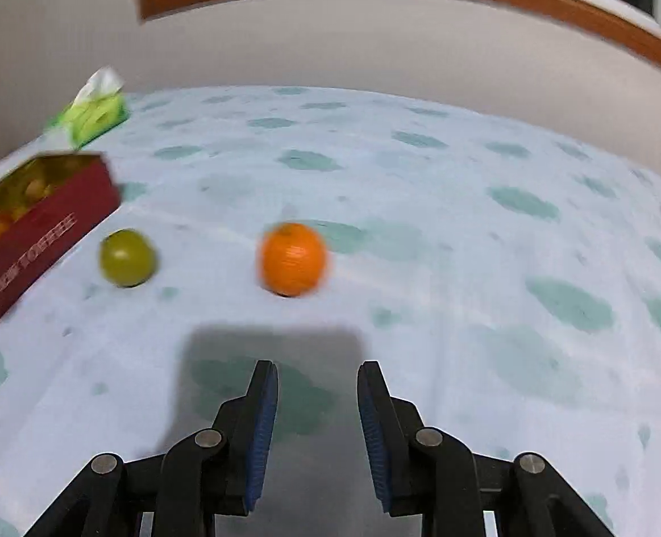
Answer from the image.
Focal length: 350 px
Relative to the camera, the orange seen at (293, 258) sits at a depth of 7 inches.
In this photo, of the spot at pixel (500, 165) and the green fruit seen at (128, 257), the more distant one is the spot at pixel (500, 165).
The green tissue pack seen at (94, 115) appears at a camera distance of 17 inches.
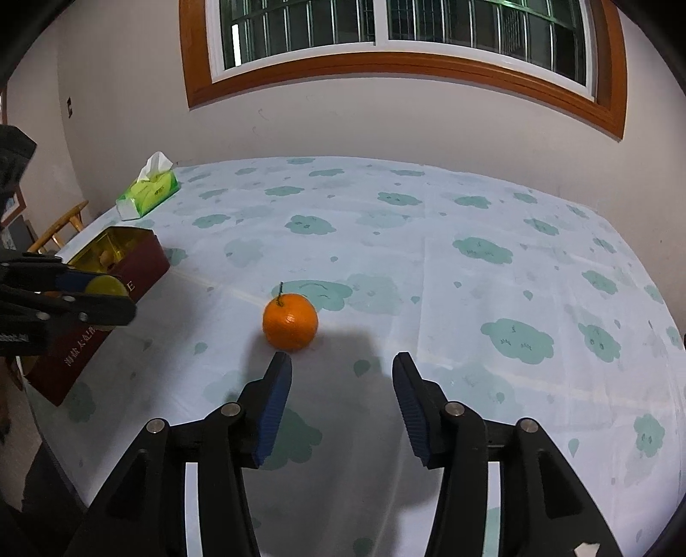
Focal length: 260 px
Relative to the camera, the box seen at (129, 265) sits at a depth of 8 inches.
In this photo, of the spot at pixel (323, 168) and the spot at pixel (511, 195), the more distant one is the spot at pixel (323, 168).
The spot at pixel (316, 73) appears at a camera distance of 23 inches.
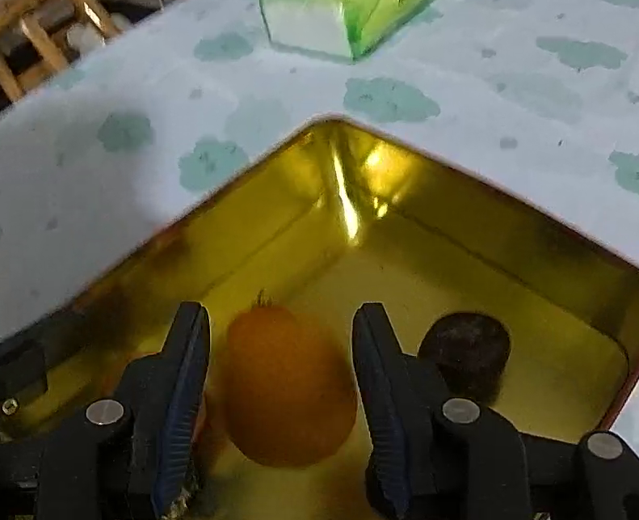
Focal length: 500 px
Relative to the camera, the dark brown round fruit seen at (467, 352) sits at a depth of 7 inches.
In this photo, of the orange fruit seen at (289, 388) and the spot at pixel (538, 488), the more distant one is the orange fruit seen at (289, 388).
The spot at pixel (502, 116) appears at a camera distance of 11 inches.
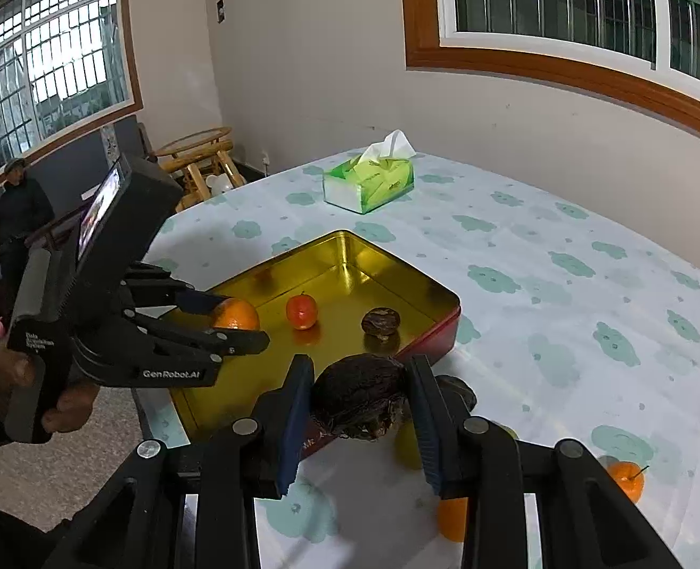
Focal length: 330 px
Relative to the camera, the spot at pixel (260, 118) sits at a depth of 74 inches.
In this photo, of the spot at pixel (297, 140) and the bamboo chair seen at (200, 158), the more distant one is the spot at pixel (297, 140).
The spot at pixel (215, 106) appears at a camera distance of 94 inches.
